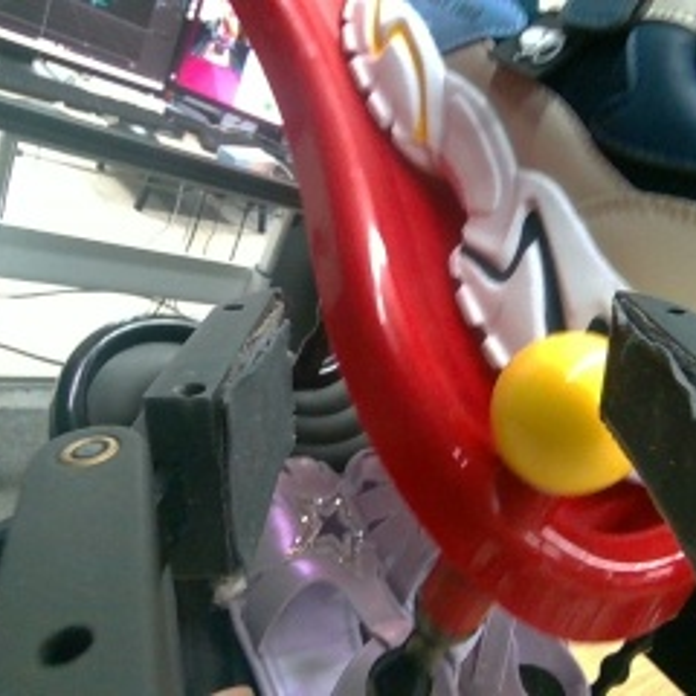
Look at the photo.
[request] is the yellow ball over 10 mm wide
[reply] Yes.
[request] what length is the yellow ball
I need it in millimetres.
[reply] 30
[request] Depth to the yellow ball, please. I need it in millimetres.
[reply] 117
